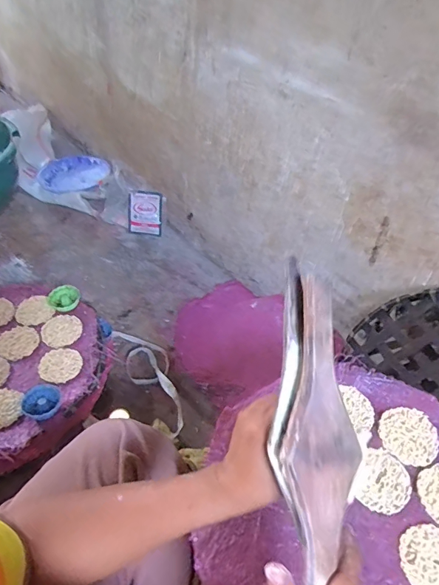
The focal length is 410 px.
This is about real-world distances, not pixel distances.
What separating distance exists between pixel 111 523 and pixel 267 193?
2.218 feet

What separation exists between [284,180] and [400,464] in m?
0.53

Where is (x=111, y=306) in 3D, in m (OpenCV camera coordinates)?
(-0.249, 0.031, 0.963)

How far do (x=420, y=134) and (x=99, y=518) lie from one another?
0.62 metres

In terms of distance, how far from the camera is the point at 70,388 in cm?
72.4

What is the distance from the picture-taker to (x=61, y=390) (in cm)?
71.7

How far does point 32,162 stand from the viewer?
146.3 cm

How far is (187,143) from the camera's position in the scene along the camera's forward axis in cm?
100.0

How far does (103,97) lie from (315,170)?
86.3 centimetres

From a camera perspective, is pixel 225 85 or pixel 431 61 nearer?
pixel 431 61

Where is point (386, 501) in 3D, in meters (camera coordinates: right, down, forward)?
(0.200, 0.251, 0.503)

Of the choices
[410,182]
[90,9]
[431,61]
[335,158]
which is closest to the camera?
[431,61]

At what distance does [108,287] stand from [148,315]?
0.13 metres

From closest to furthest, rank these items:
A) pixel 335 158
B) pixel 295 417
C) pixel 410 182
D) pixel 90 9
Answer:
pixel 295 417, pixel 410 182, pixel 335 158, pixel 90 9

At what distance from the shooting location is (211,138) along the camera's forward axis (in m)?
0.92

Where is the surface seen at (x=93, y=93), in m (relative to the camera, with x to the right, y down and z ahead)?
(-0.402, -0.635, 1.306)

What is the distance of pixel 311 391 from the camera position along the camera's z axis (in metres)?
0.32

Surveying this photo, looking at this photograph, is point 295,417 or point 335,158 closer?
point 295,417

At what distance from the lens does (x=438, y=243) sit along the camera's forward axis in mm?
632

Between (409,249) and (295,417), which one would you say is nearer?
(295,417)

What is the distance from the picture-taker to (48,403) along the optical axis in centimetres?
68.8

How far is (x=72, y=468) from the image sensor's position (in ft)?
1.71

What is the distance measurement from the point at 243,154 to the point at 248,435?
0.66m
